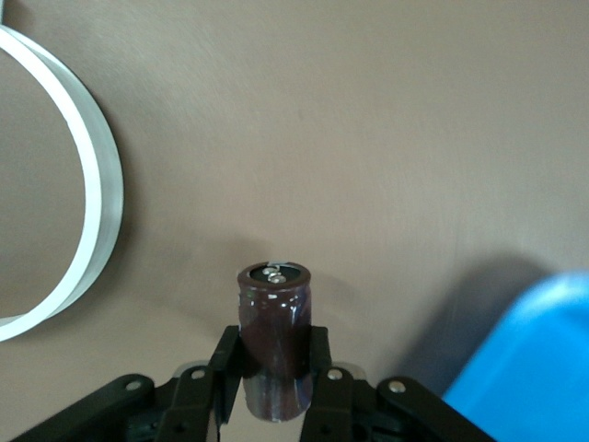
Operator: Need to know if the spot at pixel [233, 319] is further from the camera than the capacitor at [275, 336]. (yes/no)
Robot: Yes
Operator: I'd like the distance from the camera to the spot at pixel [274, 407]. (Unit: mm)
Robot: Around 140 millimetres.
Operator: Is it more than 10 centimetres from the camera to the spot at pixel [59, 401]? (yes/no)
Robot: Yes
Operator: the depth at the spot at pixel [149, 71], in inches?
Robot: Close to 7.1 inches.
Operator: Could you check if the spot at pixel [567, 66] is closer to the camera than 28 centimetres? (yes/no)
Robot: Yes
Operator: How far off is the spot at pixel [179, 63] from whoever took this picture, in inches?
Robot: 7.1 inches, roughly.
